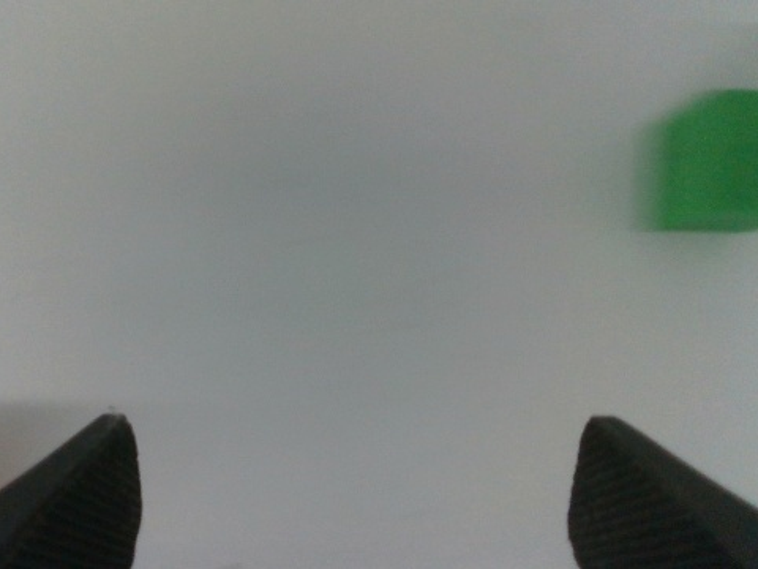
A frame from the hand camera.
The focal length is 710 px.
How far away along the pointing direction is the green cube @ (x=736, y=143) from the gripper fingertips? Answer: Still 7.3 in.
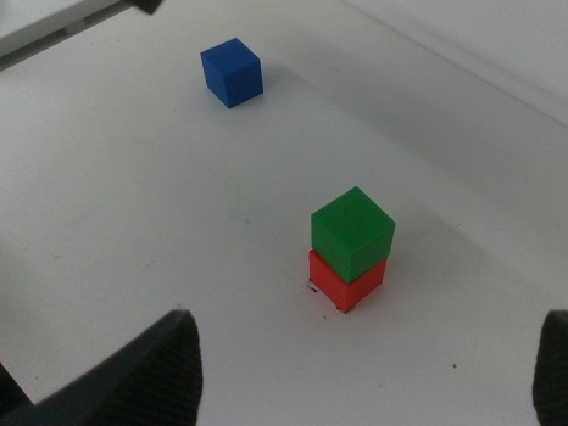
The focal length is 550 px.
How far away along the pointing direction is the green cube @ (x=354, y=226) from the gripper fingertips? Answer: Still 12.0 in.
